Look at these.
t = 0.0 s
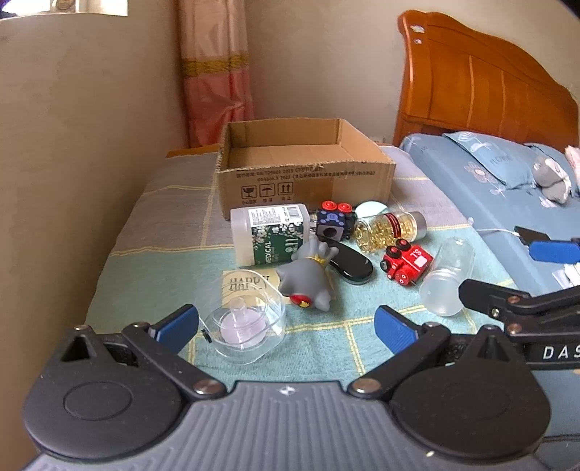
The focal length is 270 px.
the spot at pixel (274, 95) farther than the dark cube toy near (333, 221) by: 75.0 cm
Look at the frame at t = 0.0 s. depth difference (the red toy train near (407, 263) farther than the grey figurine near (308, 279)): 3.9 cm
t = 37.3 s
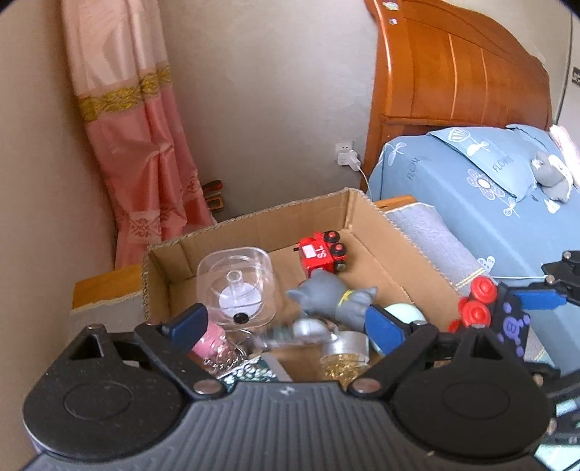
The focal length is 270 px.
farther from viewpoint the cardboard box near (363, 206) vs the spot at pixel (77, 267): The spot at pixel (77, 267)
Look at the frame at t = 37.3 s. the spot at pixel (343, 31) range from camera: 72.7 cm
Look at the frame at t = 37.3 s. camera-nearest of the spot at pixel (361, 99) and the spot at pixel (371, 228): The spot at pixel (371, 228)
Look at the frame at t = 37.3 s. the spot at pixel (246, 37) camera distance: 66.6 cm
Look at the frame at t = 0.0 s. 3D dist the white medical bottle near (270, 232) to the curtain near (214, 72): 71.4 cm
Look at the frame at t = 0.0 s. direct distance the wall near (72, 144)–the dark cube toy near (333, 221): 39.2 cm
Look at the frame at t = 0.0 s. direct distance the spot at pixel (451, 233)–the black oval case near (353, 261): 19.2 cm
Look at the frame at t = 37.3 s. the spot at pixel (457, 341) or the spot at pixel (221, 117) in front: The spot at pixel (457, 341)
